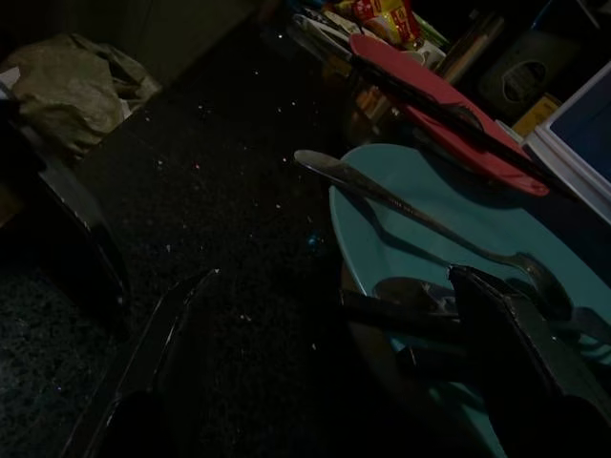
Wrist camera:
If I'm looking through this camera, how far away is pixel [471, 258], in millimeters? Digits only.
228

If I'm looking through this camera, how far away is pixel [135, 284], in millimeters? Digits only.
148

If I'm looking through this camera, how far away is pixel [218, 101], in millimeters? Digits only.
298

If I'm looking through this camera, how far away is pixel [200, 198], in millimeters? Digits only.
206

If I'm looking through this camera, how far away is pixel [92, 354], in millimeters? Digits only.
123

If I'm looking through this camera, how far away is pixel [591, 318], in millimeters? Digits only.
218

